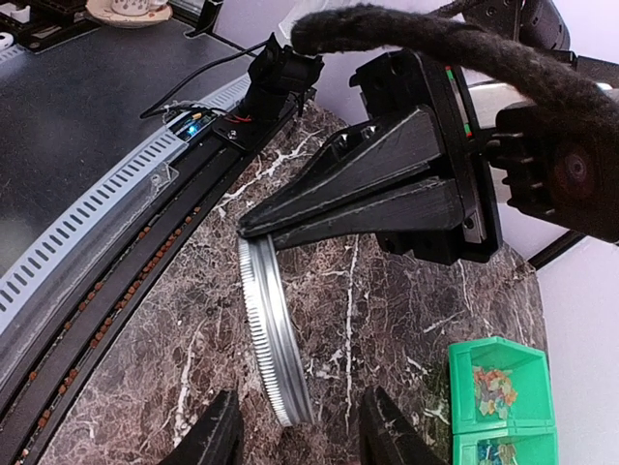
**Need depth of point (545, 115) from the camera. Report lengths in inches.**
About 2.6 in.

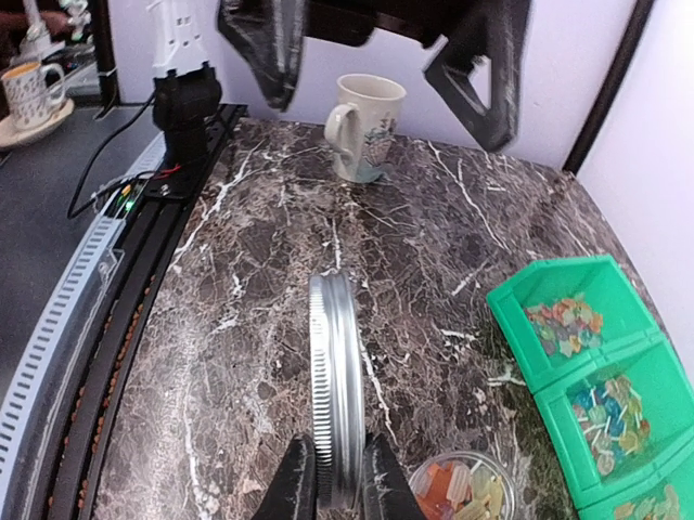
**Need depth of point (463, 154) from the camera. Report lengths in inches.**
About 25.5 in.

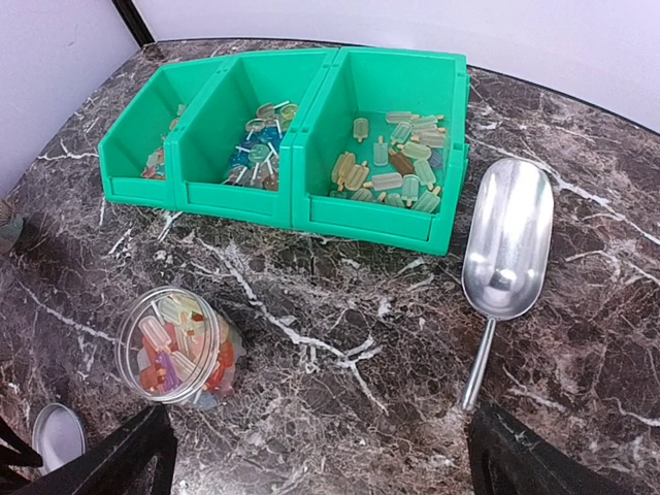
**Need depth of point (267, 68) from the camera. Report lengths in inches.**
About 13.5 in.

